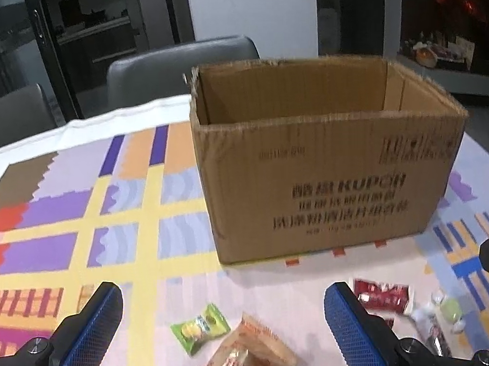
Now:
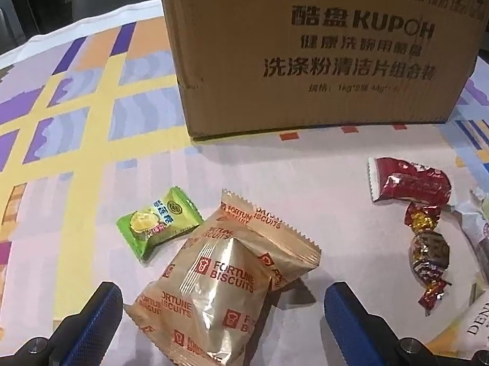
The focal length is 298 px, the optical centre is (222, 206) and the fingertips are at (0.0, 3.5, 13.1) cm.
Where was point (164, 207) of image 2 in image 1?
[204, 320]
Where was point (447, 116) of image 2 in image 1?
[425, 225]
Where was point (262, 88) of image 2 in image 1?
[272, 235]
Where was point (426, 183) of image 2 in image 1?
[388, 300]
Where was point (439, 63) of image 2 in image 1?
[411, 197]
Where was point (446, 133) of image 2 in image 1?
[421, 243]
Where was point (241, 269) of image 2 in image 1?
out of view
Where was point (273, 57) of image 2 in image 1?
[280, 216]
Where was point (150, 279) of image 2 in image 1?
out of view
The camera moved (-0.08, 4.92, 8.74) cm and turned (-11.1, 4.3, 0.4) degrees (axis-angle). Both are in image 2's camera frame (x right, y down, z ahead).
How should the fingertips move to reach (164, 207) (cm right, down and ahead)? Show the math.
Same point in image 1: (204, 320)
Lens distortion: too large to triangulate
Depth by eye ≈ 16.4 cm
Right of the camera = (x - centre x) · depth / focal length = (164 - 222) · 16.4 / 298 = -3.2 cm
Down from the camera = (y - centre y) · depth / focal length = (207 - 206) · 16.4 / 298 = 0.1 cm
From the fingertips = (right, down, depth) - fingertips = (-3.2, 0.1, 16.4) - (0.0, 3.5, 13.1) = (-3.2, -3.4, 3.3) cm
Would the fingertips close on that exact spot? no
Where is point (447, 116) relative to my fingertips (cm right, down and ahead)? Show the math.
Same point in image 1: (425, 225)
Lens distortion: too large to triangulate
Depth by eye ≈ 20.1 cm
Right of the camera ≈ 20.1 cm
Down from the camera ≈ -8.0 cm
From the fingertips = (right, down, depth) - fingertips = (20.1, -8.0, 20.1) - (0.0, 3.5, 13.1) = (20.1, -11.5, 7.0) cm
Would the fingertips close on that exact spot? no
